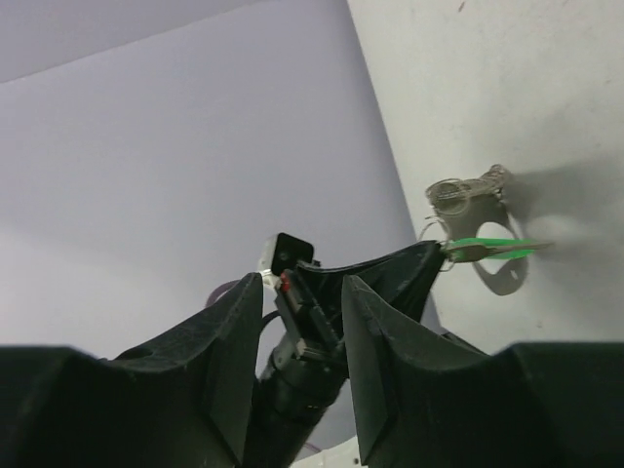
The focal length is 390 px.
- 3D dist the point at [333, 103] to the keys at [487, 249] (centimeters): 62.6
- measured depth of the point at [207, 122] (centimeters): 78.1
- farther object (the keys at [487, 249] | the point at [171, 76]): point at [171, 76]
